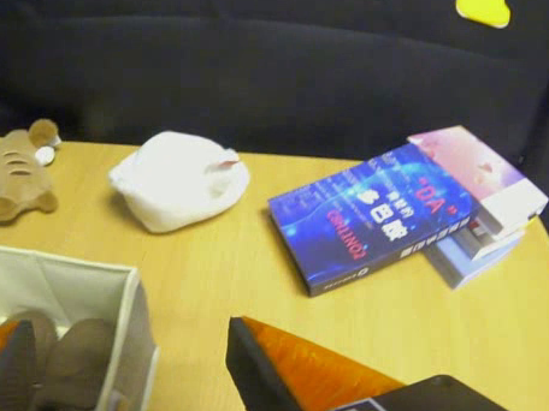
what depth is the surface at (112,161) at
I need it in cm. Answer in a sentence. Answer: It's 67.0 centimeters away.
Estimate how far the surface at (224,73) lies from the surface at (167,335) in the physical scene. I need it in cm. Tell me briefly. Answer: ~52.1 centimeters
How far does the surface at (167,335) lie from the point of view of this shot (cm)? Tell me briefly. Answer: Looks like 42.7 centimeters.
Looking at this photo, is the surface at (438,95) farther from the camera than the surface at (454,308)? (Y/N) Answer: Y
